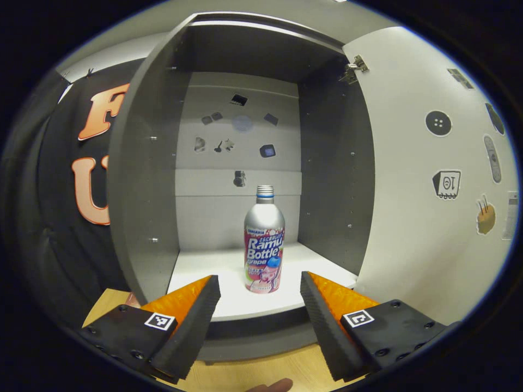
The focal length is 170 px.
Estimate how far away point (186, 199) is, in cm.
42.2
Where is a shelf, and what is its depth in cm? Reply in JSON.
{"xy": [203, 272], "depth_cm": 32.0}
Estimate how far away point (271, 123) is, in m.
0.47
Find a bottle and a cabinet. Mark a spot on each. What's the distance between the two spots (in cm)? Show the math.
Bottle: pixel (264, 245), depth ≈ 23.4 cm
Cabinet: pixel (149, 179), depth ≈ 21.2 cm
Offset across the image ≈ 19.3 cm
Depth offset = 23.4 - 21.2 = 2.2 cm
Straight-line distance = √(offset across the image² + depth offset²) = √(19.3² + 2.2²) = 19.4 cm
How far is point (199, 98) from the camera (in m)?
0.41
